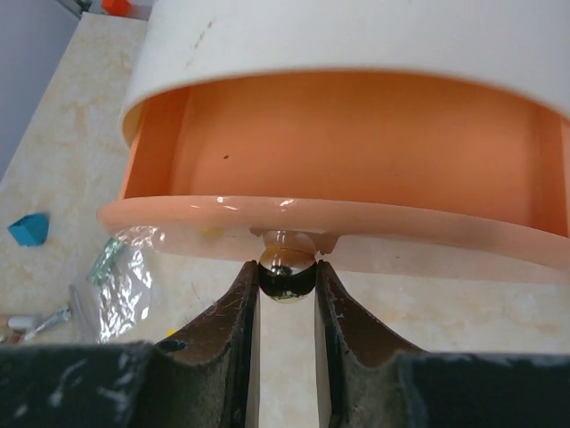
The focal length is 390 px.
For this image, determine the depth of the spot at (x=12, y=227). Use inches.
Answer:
Approximately 19.4 inches.
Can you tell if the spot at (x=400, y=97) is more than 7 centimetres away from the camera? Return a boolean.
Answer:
True
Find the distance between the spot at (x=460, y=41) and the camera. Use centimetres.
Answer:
10.6 centimetres, roughly.
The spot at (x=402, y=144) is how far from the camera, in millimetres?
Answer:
Estimated at 150 millimetres.
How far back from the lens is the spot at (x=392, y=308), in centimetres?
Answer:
About 32.5 centimetres.
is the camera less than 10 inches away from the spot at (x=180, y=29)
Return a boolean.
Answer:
True
